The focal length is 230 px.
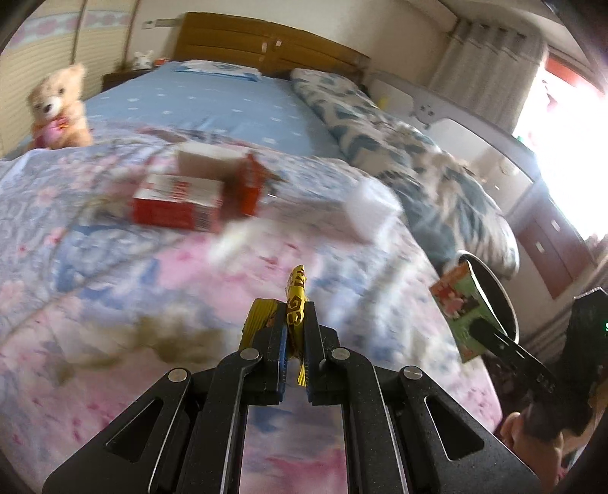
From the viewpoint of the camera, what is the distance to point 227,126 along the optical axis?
618 millimetres

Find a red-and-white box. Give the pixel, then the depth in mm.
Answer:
[178, 203], 193 mm

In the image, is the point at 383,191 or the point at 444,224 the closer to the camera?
the point at 383,191

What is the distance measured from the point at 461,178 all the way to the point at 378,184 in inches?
21.50

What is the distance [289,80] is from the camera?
1.705 metres

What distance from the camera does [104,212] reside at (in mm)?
189

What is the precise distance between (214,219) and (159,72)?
1678 millimetres

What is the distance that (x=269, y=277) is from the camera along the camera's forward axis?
0.204 metres

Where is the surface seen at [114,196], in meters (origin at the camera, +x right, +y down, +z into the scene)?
(-0.206, -0.061, 0.208)

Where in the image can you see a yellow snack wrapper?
(296, 294)

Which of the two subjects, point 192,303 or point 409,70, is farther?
point 409,70

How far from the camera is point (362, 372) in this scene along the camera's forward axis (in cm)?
6.1

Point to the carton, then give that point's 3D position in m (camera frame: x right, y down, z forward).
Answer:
[461, 304], at (0.149, 0.048, 0.163)

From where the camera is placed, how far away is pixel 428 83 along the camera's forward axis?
172.0 centimetres

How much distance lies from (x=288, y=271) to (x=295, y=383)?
0.103 meters

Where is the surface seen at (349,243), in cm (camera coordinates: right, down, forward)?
(6.8, -0.8, 27.3)

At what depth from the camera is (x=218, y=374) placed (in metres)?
0.061

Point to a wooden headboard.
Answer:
(265, 41)

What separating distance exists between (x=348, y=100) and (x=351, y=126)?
741mm

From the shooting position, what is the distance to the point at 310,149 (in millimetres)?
668

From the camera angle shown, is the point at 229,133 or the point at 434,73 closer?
the point at 229,133
